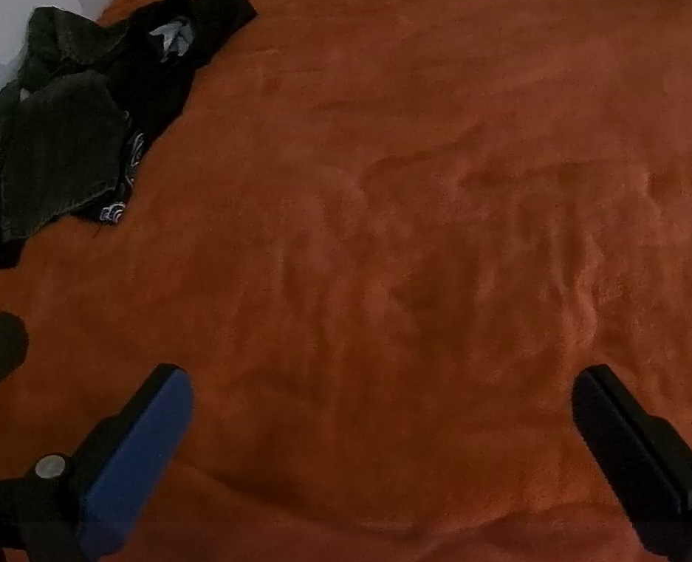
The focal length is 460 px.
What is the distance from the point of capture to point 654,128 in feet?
1.33

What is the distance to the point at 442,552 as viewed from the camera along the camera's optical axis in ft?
0.94

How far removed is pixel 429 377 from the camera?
0.35 metres

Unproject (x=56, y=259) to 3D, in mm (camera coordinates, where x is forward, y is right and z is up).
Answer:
(477, -356, 17)

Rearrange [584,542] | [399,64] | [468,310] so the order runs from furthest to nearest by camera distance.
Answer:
1. [399,64]
2. [468,310]
3. [584,542]

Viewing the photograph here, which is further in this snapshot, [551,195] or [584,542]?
[551,195]

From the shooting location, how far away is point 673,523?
5.6 centimetres

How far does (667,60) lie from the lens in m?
0.44

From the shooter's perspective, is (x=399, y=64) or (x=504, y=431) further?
(x=399, y=64)

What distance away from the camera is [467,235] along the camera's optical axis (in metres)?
0.40

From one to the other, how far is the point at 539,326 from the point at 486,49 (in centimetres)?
36.8

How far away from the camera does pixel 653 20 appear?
0.47 metres

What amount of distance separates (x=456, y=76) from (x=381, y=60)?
3.99 inches

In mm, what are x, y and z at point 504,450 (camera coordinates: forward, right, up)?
(310, 115, -129)

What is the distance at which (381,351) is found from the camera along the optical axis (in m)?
0.37

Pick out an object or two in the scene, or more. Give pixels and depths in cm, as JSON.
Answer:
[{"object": "orange bed", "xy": [458, 195], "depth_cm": 41.9}]

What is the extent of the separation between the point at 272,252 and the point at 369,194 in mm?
109

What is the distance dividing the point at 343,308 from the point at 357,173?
5.71 inches
